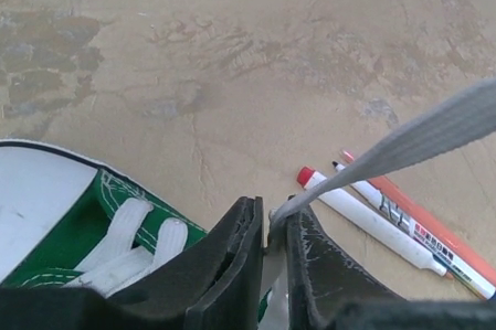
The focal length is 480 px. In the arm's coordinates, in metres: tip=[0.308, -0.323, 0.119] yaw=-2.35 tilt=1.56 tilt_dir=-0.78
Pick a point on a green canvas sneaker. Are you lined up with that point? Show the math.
Green canvas sneaker: pixel (29, 219)
Going straight down, the gripper lands at: (203, 320)
Error right in the picture ≈ -0.078 m
Error up in the picture ≈ 0.014 m
Picture right, in the arm's axes = (cos(yaw), sin(yaw)) = (cos(-2.35), sin(-2.35)) = (-0.703, -0.711)
Picture up, in the arm's axes = (-sin(yaw), cos(yaw)) = (0.711, -0.703)
Move = error right · picture right + error up · picture up = -0.078 · (-0.703, -0.711) + 0.014 · (0.711, -0.703) = (0.065, 0.046) m
Goal = tip + move = (0.308, -0.323) + (0.065, 0.046) = (0.373, -0.277) m
Length of the move = √(0.065² + 0.046²) = 0.080 m
Lined up (within 0.02 m)? 0.080 ≥ 0.02, so no
